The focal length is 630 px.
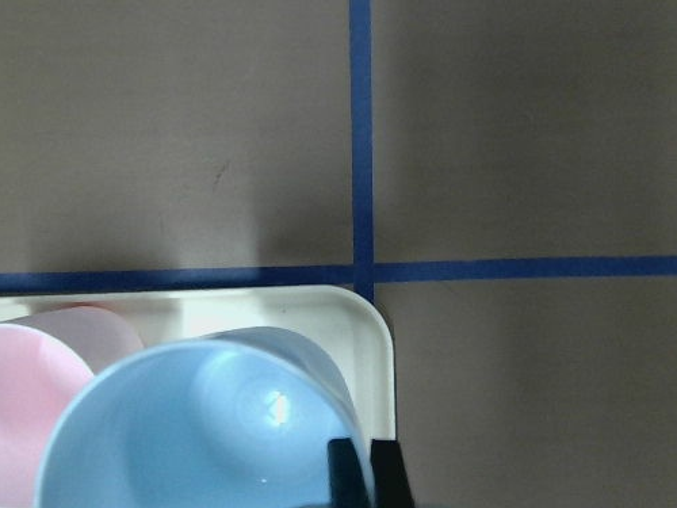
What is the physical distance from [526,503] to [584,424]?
0.167 feet

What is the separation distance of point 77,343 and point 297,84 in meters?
0.153

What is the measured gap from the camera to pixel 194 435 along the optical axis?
220 millimetres

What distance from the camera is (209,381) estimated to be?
0.228 metres

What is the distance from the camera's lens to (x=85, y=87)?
299mm

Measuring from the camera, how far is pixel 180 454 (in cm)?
21.1

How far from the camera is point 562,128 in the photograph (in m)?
0.302

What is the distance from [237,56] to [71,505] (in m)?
0.211

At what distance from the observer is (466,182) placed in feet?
1.002

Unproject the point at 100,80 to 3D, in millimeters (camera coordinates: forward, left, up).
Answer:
(298, 114, 83)

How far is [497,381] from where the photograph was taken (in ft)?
1.044

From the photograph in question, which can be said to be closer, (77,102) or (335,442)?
(335,442)

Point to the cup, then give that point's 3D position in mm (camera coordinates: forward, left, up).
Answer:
(180,459), at (210, 53, -69)

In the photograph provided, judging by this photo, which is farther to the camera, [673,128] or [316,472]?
[673,128]

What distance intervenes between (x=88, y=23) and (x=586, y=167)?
0.812 ft

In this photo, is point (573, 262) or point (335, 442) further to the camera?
point (573, 262)

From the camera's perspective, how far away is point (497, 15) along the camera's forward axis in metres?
0.295

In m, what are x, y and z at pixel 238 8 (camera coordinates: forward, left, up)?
(0.294, 0.047, 0.115)
